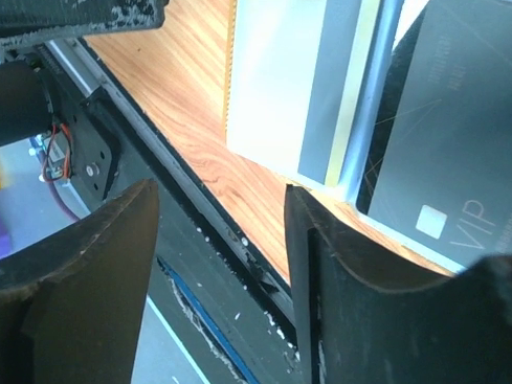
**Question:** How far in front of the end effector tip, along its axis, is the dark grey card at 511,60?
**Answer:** 1.2cm.

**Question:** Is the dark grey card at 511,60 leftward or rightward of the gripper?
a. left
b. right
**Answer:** b

